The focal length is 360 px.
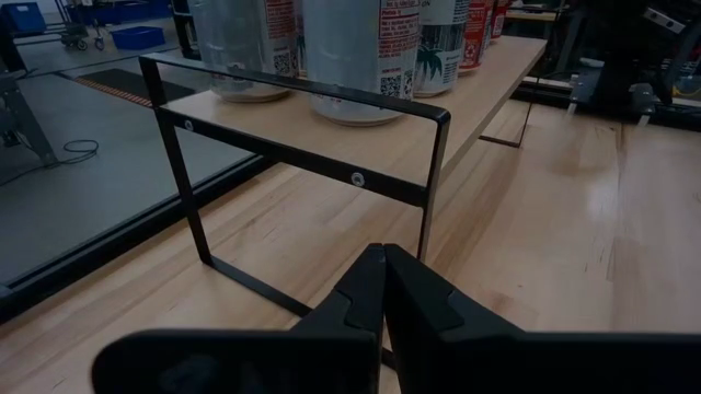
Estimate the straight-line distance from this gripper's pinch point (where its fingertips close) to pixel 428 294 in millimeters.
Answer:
38

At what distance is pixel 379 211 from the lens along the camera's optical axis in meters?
0.388

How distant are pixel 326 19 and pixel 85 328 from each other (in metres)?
0.283

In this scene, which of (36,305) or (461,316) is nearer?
(461,316)

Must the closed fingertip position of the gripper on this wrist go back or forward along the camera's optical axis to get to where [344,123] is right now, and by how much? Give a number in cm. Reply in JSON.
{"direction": "forward", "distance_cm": 10.4}

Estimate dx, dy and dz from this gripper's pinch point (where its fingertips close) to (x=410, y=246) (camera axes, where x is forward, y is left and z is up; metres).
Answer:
(0.231, -0.045, -0.025)

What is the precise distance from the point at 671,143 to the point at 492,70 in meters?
0.393

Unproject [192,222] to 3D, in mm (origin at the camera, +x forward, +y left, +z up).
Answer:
(296, 135, -19)

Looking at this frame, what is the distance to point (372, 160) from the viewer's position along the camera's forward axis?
176 millimetres

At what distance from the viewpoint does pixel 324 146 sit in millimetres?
190

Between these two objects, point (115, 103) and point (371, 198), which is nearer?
point (371, 198)

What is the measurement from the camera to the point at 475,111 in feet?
0.794

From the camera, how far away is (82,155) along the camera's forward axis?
2.085 meters

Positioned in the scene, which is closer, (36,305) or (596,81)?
(36,305)

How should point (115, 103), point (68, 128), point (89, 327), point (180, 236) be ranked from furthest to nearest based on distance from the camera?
point (115, 103) > point (68, 128) > point (180, 236) > point (89, 327)

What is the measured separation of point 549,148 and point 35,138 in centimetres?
234.1

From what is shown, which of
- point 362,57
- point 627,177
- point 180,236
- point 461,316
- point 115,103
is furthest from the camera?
point 115,103

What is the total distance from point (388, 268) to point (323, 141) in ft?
0.391

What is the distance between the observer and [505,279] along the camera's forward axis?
0.998ft

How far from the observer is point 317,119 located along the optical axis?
21.9cm

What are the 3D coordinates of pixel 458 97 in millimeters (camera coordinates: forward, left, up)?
(265, -79, 77)

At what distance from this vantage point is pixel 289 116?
0.738ft

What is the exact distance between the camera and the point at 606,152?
494mm

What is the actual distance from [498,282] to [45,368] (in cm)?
34.5

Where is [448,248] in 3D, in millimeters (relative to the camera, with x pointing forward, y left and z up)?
(336, -91, -46)

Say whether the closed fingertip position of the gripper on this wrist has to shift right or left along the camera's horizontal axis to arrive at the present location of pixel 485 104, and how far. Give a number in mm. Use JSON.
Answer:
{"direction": "right", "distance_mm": 84}

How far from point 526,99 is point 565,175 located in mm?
296
